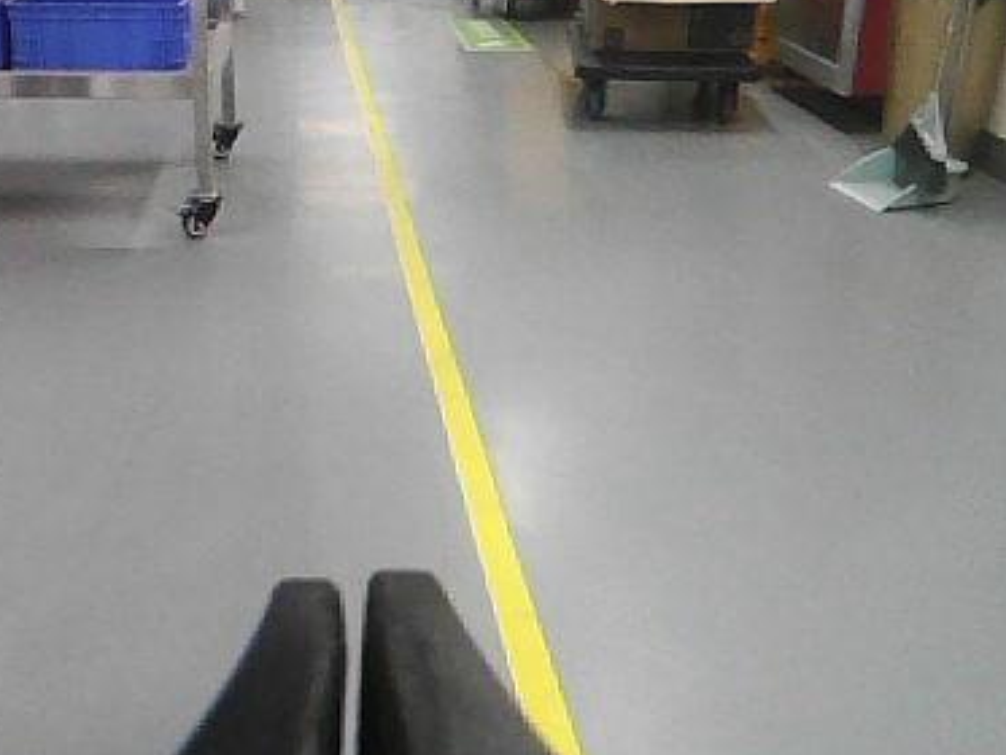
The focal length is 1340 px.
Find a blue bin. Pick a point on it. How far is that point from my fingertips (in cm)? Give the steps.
Where the fingertips would meet: at (366, 666), depth ≈ 12.0 cm
Blue bin: at (63, 25), depth ≈ 315.3 cm
Ahead = object depth − fingertip depth = 315.3 − 12.0 = 303.3 cm
Right of the fingertips ≈ -70.7 cm
Down from the fingertips ≈ -75.3 cm
Straight-line distance = √(ahead² + right² + down²) = √(303.3² + (-70.7)² + (-75.3)²) = 320.4 cm
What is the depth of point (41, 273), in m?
2.98
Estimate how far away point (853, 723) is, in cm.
158.8
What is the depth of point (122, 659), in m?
1.58
